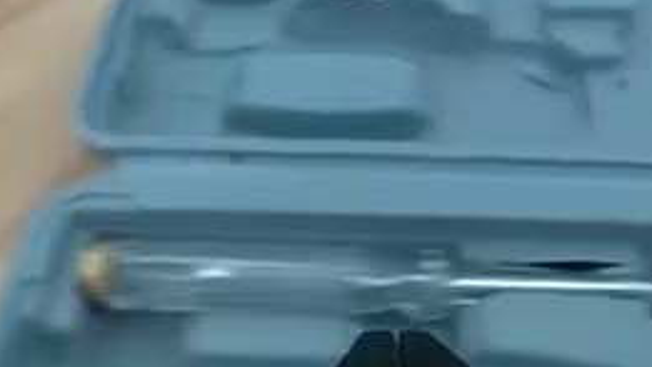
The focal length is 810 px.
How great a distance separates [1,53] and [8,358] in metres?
0.119

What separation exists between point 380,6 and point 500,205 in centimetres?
7.7

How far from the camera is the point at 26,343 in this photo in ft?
0.488

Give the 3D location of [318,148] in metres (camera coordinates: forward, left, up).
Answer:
(0.182, 0.002, 0.008)

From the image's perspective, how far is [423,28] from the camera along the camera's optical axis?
0.712 feet

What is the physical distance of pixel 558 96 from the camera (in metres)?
0.204

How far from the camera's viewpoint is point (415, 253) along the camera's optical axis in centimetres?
16.7

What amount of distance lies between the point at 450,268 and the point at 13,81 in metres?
0.137

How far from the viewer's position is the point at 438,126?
0.653 ft

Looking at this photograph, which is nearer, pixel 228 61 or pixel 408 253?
pixel 408 253

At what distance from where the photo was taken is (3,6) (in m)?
0.252

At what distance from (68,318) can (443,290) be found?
0.245 ft

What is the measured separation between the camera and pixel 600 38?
0.214 meters

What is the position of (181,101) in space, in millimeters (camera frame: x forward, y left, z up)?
(212, 38, 21)

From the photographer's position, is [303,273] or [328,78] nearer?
[303,273]

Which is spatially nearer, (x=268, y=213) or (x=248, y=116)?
(x=268, y=213)

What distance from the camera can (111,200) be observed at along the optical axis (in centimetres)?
16.9
